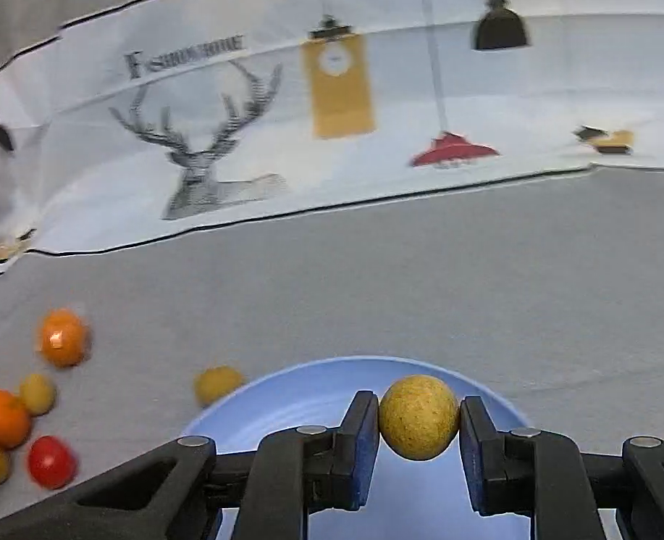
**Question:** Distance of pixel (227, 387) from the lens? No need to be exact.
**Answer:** ~305 mm

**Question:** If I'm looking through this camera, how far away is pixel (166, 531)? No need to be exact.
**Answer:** ~64 mm

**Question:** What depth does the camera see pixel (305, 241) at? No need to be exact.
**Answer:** ~419 mm

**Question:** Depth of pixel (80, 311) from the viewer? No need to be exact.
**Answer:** ~409 mm

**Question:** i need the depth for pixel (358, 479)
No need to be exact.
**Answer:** ~96 mm

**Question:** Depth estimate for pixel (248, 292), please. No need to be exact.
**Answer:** ~388 mm

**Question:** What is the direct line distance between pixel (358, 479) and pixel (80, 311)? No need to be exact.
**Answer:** ~378 mm

